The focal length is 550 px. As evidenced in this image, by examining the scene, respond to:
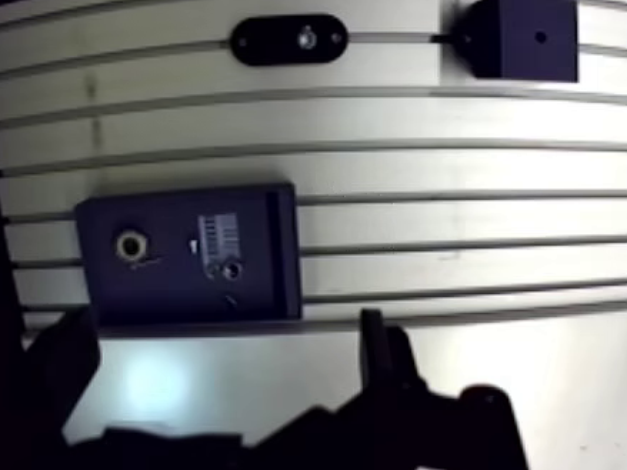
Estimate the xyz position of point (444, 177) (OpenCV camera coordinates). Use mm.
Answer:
(125, -55, 511)

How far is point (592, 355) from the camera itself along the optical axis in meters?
0.558

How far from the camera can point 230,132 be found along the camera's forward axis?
496mm

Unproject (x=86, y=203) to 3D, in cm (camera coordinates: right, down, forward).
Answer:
(-21.4, -3.1, 48.5)

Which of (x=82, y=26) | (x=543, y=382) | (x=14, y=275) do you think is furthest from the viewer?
(x=543, y=382)

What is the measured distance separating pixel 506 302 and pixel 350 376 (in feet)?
0.595

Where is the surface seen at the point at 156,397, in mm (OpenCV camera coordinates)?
(-170, 174, 555)

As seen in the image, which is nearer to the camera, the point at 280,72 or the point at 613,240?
the point at 280,72

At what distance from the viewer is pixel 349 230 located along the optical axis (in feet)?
1.717

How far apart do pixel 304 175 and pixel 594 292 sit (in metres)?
0.342

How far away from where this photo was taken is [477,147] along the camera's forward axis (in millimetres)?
506

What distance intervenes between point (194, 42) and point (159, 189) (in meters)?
0.143

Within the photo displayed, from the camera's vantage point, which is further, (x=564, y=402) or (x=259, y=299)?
(x=564, y=402)

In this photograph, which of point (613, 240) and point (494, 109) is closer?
point (494, 109)

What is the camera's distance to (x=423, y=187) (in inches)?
20.19

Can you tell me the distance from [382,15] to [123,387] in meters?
0.459

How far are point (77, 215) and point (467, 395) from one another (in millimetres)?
450

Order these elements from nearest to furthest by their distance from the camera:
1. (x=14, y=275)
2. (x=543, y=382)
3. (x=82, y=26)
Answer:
(x=82, y=26), (x=14, y=275), (x=543, y=382)

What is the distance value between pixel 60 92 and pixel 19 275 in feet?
0.657

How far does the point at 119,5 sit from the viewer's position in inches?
18.35

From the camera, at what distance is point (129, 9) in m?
0.461

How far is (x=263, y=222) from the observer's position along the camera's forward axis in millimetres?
512

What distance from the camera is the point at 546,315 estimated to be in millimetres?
546
